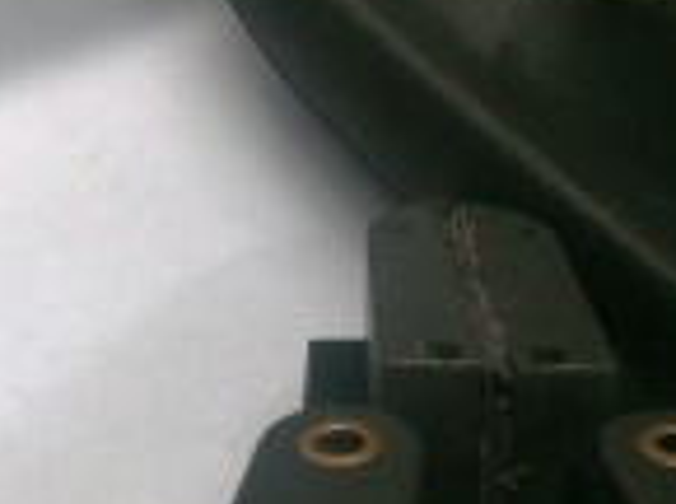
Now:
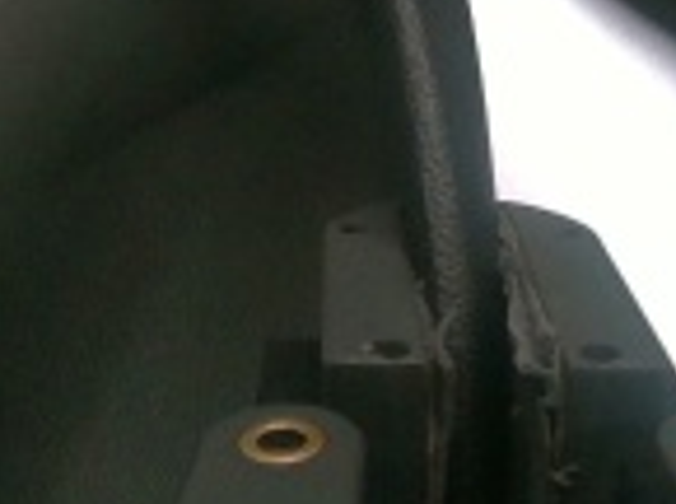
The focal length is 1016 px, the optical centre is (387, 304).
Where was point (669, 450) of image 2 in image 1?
on the gripper
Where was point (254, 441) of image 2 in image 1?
on the gripper
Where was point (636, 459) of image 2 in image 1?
on the gripper
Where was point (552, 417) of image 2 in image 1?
on the gripper
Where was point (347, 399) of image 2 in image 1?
on the gripper
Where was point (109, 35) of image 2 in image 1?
out of view
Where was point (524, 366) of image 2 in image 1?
on the gripper
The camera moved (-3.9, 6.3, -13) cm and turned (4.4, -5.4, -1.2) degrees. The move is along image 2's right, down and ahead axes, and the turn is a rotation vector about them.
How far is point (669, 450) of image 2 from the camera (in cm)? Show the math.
Same point in image 1: it moves with the camera, so can't triangulate
Estimated depth ≈ 7.5 cm
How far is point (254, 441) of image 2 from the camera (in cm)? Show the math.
Same point in image 1: it moves with the camera, so can't triangulate
Estimated depth ≈ 7.8 cm
